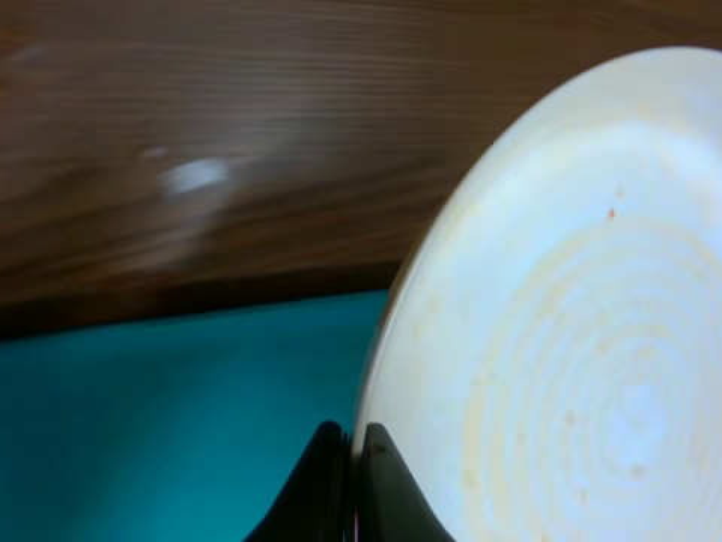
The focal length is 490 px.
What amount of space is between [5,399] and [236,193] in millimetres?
147

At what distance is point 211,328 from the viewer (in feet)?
0.84

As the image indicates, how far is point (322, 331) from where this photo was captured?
279 mm

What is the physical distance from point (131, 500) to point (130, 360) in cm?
7.4

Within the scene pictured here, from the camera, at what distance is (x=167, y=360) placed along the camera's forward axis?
0.817ft

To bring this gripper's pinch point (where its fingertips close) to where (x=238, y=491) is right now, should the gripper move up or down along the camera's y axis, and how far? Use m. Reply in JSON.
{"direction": "down", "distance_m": 0.088}

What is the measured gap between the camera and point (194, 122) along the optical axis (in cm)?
24.6

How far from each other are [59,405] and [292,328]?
120 mm

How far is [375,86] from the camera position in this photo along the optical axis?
27.9 centimetres

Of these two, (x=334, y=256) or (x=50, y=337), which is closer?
(x=50, y=337)

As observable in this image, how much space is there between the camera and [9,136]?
217 mm

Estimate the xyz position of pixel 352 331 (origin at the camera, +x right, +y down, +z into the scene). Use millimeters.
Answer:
(-5, 36, 286)

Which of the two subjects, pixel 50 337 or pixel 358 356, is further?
pixel 358 356

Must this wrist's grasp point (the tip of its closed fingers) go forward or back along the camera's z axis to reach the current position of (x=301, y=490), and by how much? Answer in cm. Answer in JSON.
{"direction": "back", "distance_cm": 2.9}

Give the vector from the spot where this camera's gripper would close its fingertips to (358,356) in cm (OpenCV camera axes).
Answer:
(0.1, 1.6, 19.5)

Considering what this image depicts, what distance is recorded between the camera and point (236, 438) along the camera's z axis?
266 mm

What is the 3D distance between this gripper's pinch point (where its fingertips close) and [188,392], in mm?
185

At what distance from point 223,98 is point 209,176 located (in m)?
0.04

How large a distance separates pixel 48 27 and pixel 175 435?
0.676 ft

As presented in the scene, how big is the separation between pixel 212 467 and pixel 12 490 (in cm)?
9.3

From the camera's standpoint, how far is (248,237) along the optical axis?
26.1 centimetres

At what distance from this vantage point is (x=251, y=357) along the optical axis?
26.5 cm

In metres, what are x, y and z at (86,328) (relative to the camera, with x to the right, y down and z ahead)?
(-0.135, 0.029, 0.236)

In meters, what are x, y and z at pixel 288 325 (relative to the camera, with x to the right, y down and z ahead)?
(-0.041, 0.031, 0.271)
